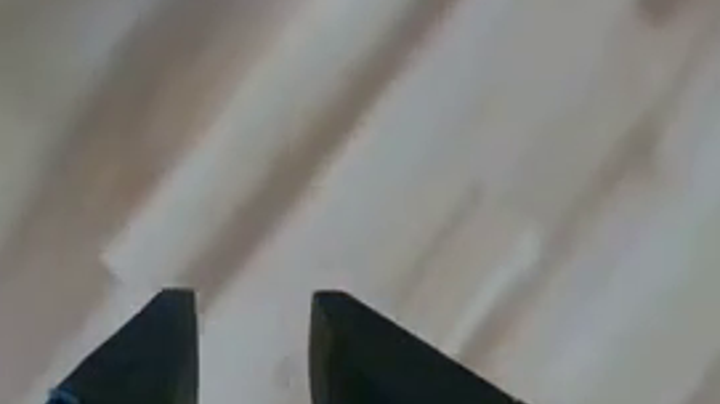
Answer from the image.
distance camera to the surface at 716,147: 38.1 cm
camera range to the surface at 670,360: 38.4 cm
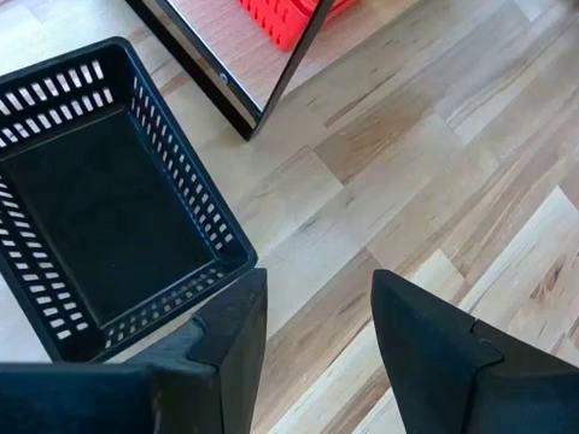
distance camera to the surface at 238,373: 6.8 cm
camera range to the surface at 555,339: 32.9 cm
